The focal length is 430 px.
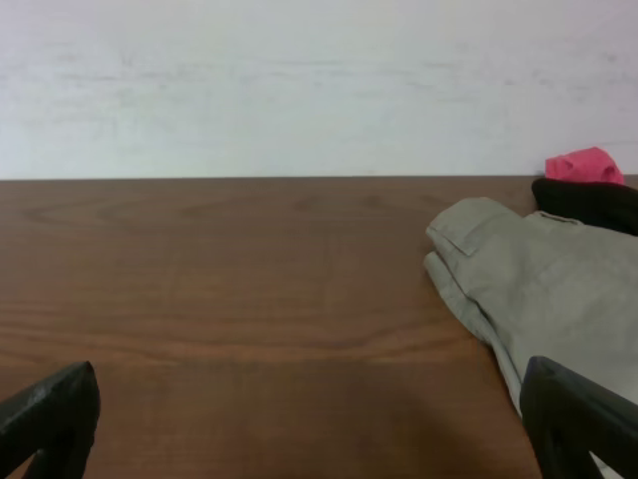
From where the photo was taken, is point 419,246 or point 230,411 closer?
point 230,411

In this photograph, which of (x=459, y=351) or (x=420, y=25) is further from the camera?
(x=420, y=25)

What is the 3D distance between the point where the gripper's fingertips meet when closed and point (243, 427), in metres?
0.203

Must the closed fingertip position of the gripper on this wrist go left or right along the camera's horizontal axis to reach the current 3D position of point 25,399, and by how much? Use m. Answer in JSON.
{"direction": "left", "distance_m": 0.049}

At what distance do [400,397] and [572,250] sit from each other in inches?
7.01

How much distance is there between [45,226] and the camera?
19.06 inches

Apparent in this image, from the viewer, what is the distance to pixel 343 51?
1.704 feet

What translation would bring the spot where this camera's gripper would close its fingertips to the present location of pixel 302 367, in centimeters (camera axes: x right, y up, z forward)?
(-0.9, -6.0, 22.2)

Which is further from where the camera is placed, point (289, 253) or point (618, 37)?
point (618, 37)

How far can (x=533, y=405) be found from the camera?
0.092m

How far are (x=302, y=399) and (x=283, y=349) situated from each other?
0.161 feet

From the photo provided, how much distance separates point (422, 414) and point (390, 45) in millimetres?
421

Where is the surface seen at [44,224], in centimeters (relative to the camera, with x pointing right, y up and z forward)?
(-31.8, 1.8, 48.7)

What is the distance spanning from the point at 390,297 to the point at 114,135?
42.3 centimetres

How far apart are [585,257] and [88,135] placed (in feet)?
1.906

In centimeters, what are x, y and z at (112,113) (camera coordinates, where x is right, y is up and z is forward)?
(-26.8, 16.3, 54.8)

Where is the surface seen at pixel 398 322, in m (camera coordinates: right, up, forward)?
(0.066, -0.069, 0.362)

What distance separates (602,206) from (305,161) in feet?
1.171

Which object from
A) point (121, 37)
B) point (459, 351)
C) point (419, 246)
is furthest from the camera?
point (121, 37)

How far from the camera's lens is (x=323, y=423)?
0.278 meters

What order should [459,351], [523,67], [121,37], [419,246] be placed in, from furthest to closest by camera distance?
[523,67], [121,37], [419,246], [459,351]

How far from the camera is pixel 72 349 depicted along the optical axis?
1.070 ft

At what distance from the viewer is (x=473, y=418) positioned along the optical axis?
0.928ft

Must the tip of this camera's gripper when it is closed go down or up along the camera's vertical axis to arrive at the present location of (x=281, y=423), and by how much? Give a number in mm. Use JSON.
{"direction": "down", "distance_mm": 84}

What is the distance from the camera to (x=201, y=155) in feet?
1.906

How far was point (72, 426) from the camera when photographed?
3.37 inches

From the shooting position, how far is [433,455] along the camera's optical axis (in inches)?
10.21
